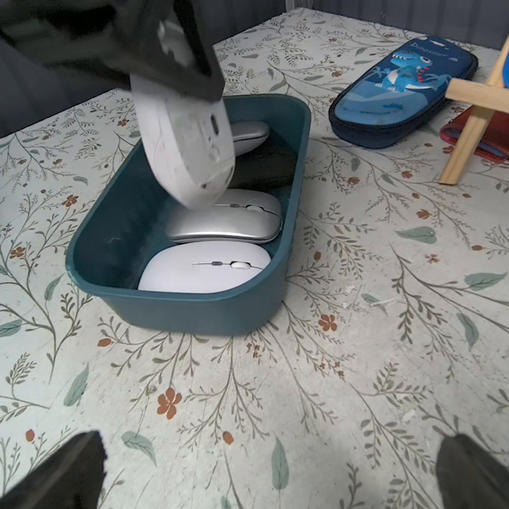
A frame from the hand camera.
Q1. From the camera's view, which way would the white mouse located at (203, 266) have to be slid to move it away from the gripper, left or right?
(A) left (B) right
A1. A

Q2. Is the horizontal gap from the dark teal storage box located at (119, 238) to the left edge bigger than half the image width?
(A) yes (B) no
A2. B

